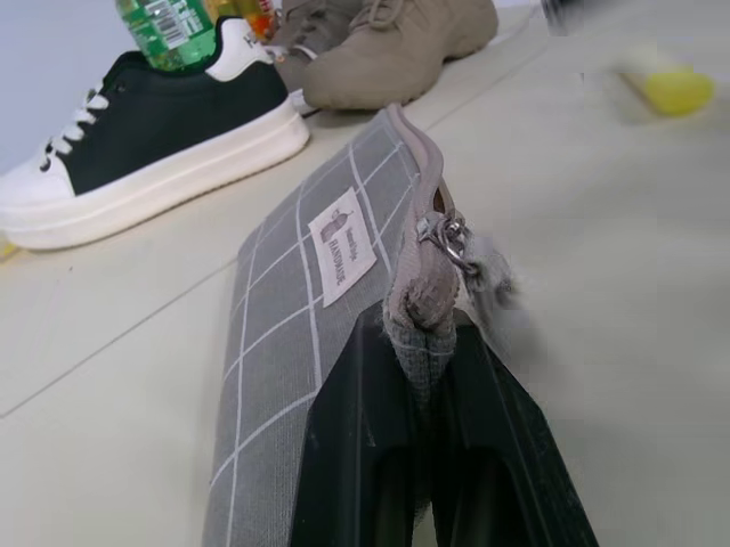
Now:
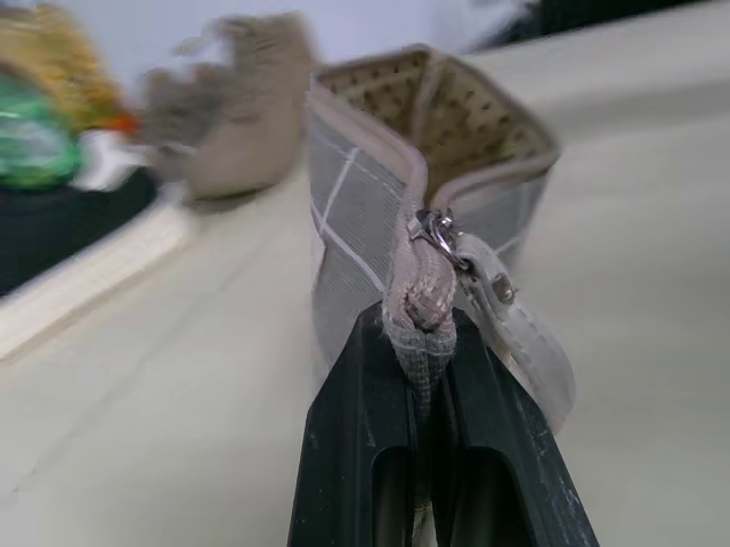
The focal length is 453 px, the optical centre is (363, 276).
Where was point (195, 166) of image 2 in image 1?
[322, 74]
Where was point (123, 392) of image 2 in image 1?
[209, 281]
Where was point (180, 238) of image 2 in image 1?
[289, 147]
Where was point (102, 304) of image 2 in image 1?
[210, 196]
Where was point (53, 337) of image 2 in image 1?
[163, 217]
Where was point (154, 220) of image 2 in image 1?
[272, 122]
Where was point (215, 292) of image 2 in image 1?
hidden
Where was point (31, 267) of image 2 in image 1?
[155, 146]
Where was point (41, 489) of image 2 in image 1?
[125, 348]
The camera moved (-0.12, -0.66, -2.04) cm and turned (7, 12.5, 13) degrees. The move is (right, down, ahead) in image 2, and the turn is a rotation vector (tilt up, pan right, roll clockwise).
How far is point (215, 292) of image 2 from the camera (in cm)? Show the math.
In image 1: hidden, so can't triangulate
Estimated depth ≈ 31.2 cm
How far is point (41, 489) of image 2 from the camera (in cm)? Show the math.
In image 1: (125, 348)
Lens distortion: small
Corrected for the turn = (125, 348) rotated by (-7, -12.5, -13) degrees = (3, 498)
Parallax in x = 3 − 41 = -38 px
Pixels from centre = 3 − 363 = -360 px
Depth = (focal length × move right − pixels from centre × move ahead) / parallax = (453 × (-0.12) − (-360) × (-2.04)) / (-38) = (-54.36 − 734.4) / (-38) = -788.76 / (-38) = 20.8 cm
